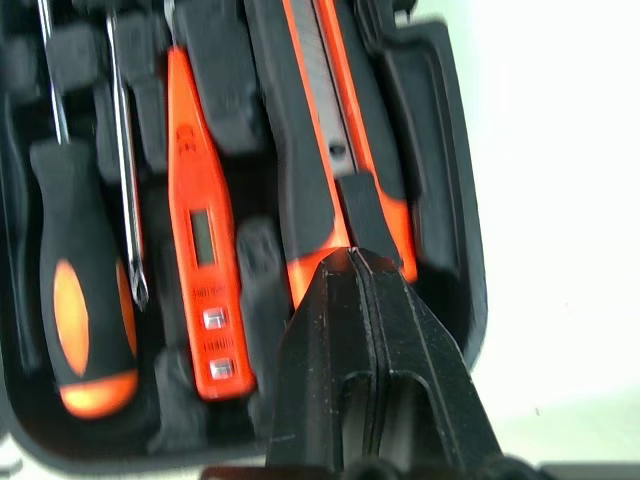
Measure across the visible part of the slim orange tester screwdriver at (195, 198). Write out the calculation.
Actual span ≈ 1.6 cm
Edges: (169, 202), (229, 194)
Span in pixels = √((229 − 169)² + (202 − 194)²) = 61 px
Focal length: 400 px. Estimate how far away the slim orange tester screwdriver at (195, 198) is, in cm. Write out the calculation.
Distance from the camera = focal length × actual span ÷ span in pixels = 400 × 1.6 ÷ 61 = 10.5 cm
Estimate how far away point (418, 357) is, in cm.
6.1
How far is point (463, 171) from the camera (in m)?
0.099
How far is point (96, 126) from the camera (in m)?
0.121
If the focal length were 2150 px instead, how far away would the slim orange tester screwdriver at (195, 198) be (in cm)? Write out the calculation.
Distance from the camera = focal length × actual span ÷ span in pixels = 2150 × 1.6 ÷ 61 = 56.4 cm
